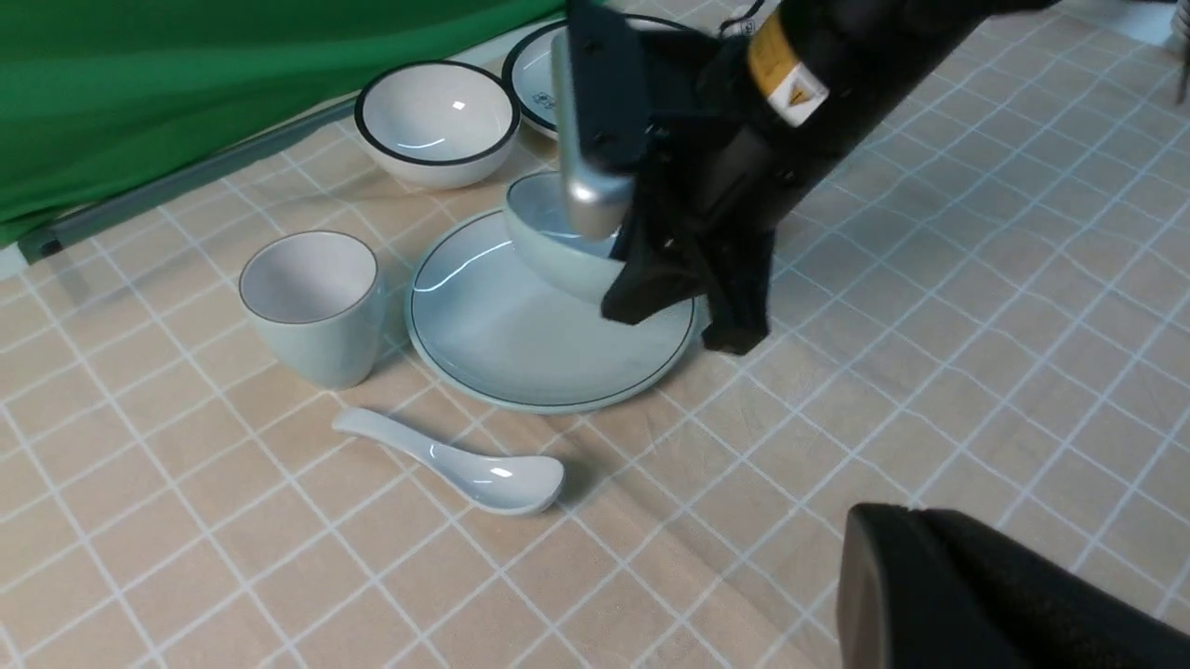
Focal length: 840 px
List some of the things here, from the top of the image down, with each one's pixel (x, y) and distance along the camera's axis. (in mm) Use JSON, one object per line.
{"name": "green cloth", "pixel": [99, 99], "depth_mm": 566}
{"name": "light blue cup", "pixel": [315, 298], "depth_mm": 482}
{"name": "white soup spoon", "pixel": [520, 485], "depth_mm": 444}

